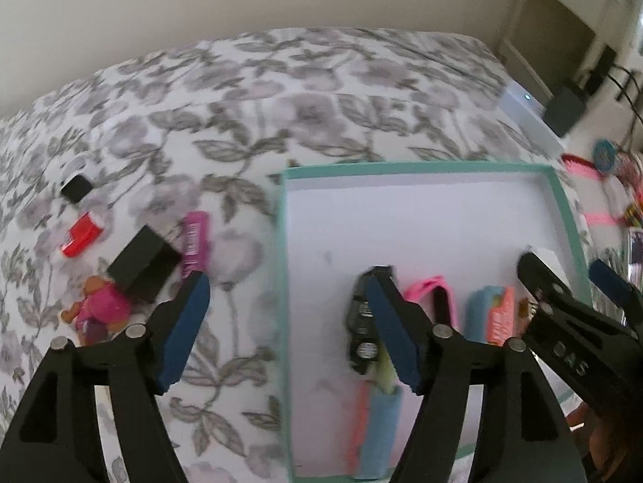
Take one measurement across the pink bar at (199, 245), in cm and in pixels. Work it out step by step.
True size ≈ 2.3 cm
Edges: (182, 245), (210, 245)
Apparent size = 210 − 182 = 28 px
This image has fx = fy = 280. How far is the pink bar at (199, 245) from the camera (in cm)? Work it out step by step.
Distance = focal length × true size / apparent size = 280 × 2.3 / 28 = 23.0 cm
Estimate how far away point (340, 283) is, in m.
0.199
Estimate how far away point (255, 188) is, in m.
0.244
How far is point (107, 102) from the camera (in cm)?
33.6
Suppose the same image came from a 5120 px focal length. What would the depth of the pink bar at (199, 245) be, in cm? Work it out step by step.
Distance = focal length × true size / apparent size = 5120 × 2.3 / 28 = 420.6 cm
